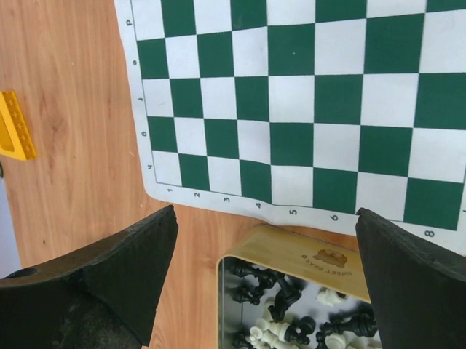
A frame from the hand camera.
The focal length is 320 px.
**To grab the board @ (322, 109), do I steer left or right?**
Right.

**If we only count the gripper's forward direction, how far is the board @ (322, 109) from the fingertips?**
12 centimeters.

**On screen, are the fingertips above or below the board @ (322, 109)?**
Below.

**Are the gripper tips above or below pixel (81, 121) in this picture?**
Below.

